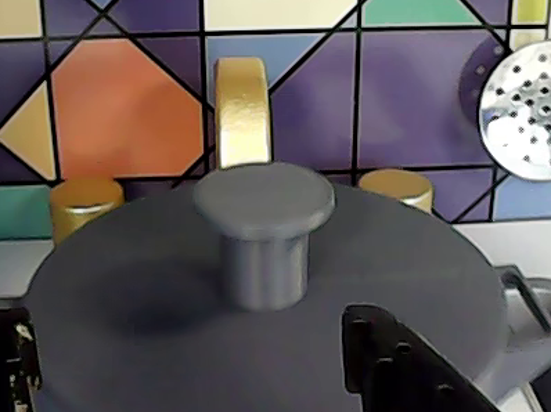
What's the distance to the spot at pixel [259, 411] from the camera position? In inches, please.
5.5 inches.
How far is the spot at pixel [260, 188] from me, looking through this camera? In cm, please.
16.4 centimetres.
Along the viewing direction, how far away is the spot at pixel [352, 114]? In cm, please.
32.8 centimetres.
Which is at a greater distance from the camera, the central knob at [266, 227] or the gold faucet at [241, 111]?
The gold faucet.
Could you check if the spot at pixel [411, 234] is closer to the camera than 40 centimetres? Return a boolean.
True
